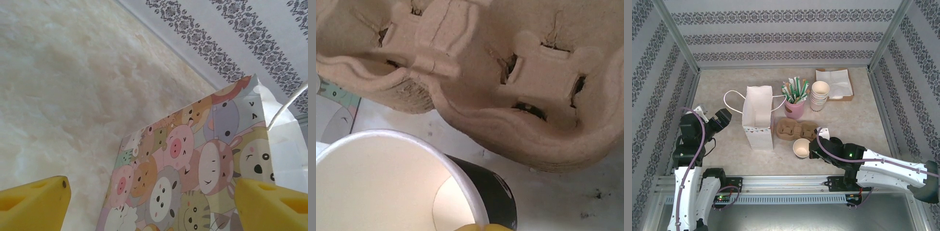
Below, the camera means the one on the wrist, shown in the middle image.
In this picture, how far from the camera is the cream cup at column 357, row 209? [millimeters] 141
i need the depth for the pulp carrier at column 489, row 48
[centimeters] 16.9
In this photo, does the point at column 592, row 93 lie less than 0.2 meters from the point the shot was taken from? Yes.
